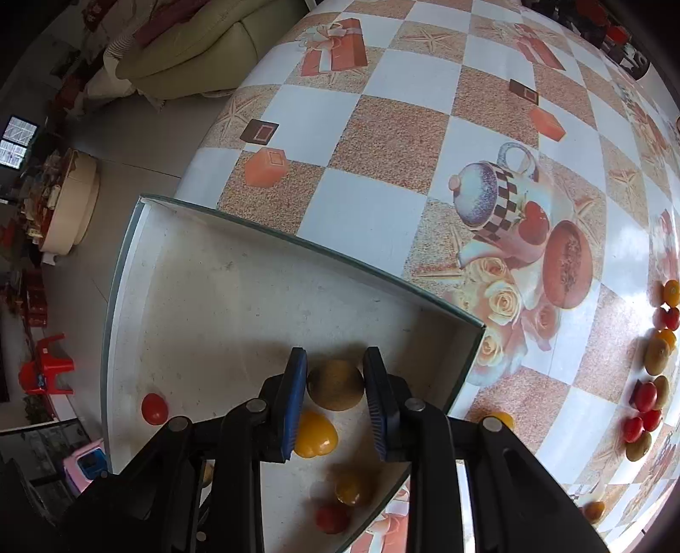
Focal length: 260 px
Input: Estimate how far from the lens the point at column 230, row 337 is. Reply in plain English.
Output: Close to 0.145 meters.
Input: Say the depth of the point at column 531, row 235. Reply in plain English.
Output: Depth: 0.113 meters.
Input: Taking depth into account, what's the distance between the point at column 466, row 285 and the point at column 531, row 235? Reply in plain English.
Output: 0.051 meters or so.
